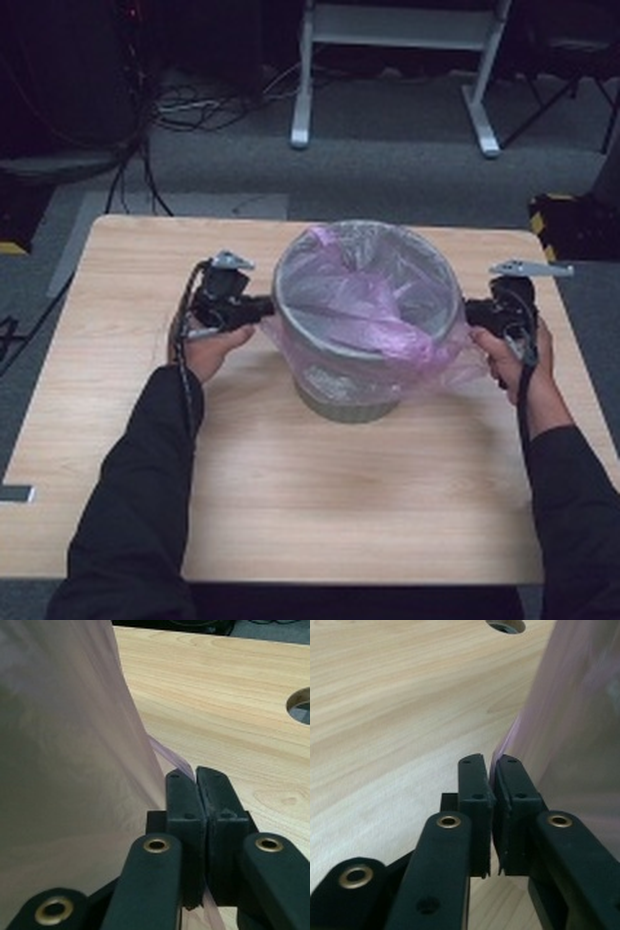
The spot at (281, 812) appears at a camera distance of 20.0 centimetres.
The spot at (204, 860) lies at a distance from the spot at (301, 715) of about 21.6 centimetres.
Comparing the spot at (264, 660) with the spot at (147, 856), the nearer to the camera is the spot at (147, 856).
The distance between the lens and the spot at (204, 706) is 28.5 centimetres.
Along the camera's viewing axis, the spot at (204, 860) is 8.1 centimetres out.
